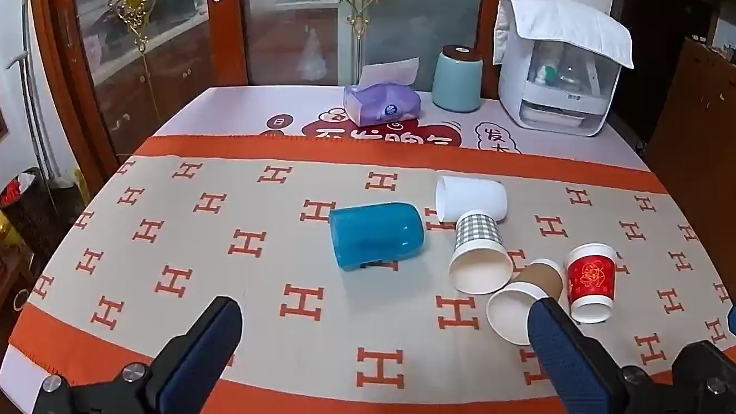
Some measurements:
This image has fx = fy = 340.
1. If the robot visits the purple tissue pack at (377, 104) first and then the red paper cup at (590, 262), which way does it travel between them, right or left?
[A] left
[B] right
[B]
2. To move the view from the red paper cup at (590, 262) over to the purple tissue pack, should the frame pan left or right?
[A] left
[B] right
[A]
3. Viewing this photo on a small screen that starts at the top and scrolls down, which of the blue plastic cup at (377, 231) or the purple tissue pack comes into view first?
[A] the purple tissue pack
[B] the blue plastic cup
[A]
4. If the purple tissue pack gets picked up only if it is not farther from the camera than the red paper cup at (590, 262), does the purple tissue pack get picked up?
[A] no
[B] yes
[A]
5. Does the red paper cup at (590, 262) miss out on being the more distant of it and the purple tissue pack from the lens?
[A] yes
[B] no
[A]
